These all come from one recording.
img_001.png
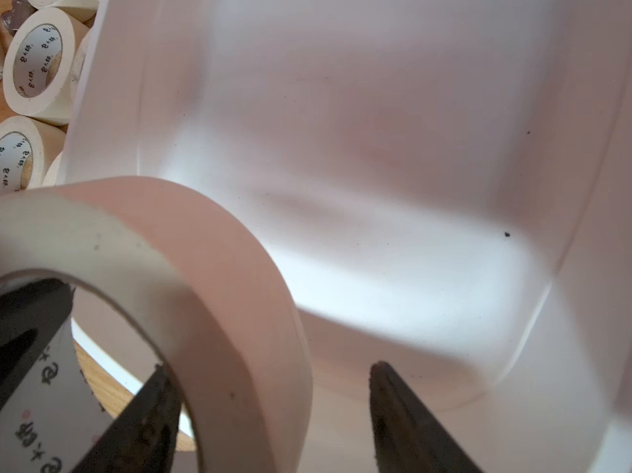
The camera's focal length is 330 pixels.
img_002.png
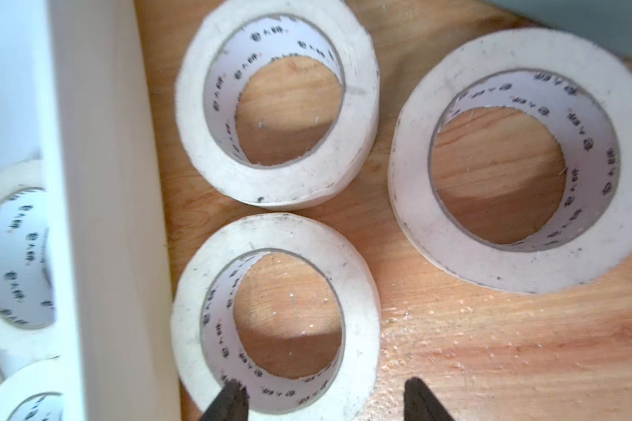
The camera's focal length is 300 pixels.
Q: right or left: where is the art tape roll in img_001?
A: Left.
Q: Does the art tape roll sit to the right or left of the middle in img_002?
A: Right.
